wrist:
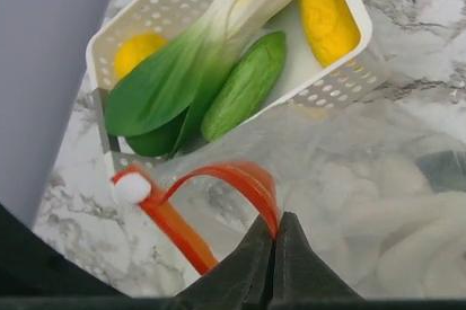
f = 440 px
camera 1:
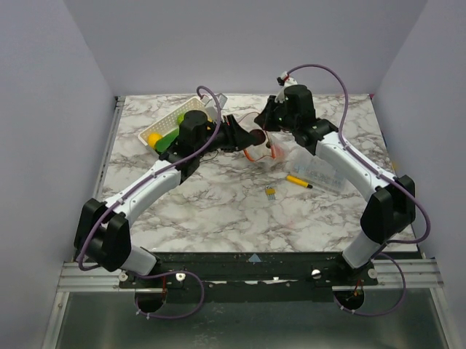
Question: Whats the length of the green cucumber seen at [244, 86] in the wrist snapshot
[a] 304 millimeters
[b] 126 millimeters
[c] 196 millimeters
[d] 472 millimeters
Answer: b

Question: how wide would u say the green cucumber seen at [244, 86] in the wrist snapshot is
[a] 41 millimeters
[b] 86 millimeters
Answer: a

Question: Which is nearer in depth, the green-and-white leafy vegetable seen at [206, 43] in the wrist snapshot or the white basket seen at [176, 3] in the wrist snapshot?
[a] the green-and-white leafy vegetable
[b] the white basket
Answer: a

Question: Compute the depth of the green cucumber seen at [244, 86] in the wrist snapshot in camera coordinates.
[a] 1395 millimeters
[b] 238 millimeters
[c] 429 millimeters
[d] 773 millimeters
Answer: c

